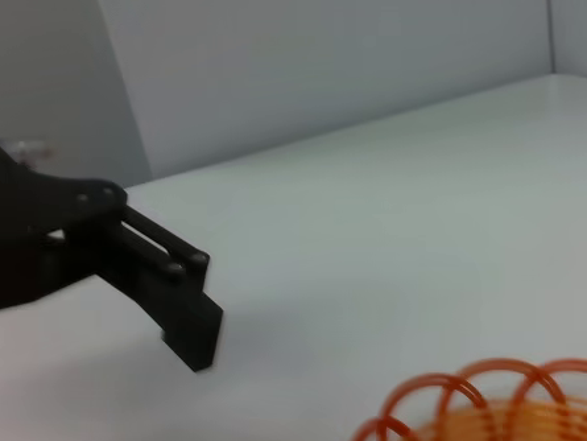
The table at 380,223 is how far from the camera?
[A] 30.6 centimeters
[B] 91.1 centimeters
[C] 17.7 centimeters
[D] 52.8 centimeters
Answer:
[D] 52.8 centimeters
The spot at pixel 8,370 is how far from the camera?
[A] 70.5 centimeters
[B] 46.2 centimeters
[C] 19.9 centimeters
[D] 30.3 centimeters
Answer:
[B] 46.2 centimeters
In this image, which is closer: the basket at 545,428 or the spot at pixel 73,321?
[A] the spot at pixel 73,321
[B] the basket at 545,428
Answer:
[B] the basket at 545,428
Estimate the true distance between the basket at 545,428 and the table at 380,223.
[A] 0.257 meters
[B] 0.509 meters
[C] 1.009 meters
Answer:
[A] 0.257 meters
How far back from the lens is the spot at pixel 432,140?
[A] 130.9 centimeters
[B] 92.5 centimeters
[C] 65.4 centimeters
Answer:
[C] 65.4 centimeters
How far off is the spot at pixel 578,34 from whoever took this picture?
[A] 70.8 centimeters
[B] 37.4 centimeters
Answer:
[A] 70.8 centimeters
